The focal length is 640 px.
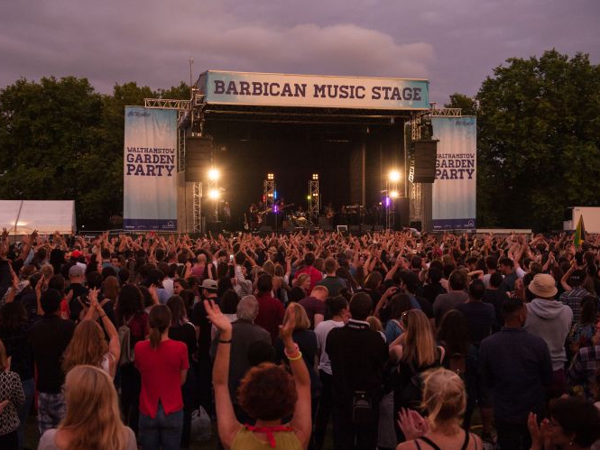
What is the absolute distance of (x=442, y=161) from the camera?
23.4 m

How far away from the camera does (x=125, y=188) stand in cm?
2152

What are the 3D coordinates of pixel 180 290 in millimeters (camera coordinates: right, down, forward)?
(-1221, 675, 6496)

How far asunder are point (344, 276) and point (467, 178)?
17.4 m

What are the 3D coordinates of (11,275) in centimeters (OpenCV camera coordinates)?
(-333, 58, 727)

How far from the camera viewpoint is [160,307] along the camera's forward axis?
429cm

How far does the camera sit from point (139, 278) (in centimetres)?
840

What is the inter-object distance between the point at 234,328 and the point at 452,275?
244 centimetres

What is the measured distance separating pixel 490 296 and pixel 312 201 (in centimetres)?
2193

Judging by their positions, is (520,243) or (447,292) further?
(520,243)

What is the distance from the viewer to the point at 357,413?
14.4 ft

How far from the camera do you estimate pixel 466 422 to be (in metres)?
4.69

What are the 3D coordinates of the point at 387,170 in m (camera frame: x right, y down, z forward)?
(3.42, -2.12, 24.94)

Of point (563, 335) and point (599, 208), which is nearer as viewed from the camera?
point (563, 335)

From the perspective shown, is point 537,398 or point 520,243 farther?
point 520,243

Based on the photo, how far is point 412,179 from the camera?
74.5 ft

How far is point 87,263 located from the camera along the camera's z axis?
886 cm

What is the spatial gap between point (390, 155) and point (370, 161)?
1568 millimetres

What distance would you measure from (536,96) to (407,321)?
1300 inches

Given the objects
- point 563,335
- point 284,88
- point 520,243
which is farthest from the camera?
point 284,88

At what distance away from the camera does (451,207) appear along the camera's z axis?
76.9 ft

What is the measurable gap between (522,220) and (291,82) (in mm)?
20765

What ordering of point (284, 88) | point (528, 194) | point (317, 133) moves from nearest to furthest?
point (284, 88) < point (317, 133) < point (528, 194)
